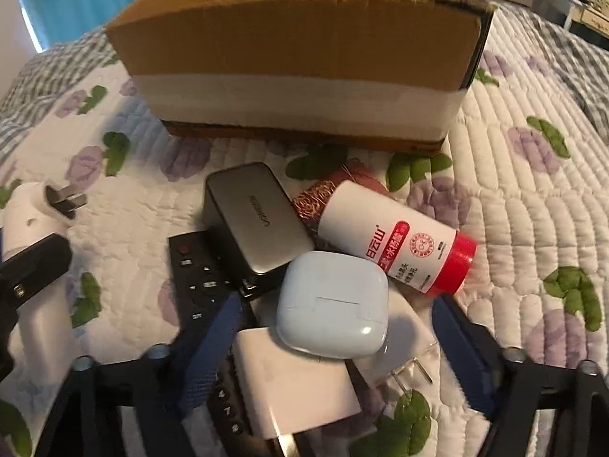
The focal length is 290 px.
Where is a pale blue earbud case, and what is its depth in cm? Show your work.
Location: (333, 304)
Opposite edges: (278, 298), (388, 312)
Size in the image = sqrt((388 - 278)^2 + (312 - 298)^2) = 111 px
Physical size ≈ 4.6 cm
Distance = focal length * physical size / size in the image = 290 * 4.6 / 111 = 12.0 cm
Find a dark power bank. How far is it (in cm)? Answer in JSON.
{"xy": [257, 228], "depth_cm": 13.7}
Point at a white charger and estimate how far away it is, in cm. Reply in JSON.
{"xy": [290, 389], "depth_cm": 10.4}
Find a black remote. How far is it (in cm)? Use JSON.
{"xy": [195, 276], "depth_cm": 14.5}
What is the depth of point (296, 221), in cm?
14.8
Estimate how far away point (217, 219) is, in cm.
13.9
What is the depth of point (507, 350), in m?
0.07
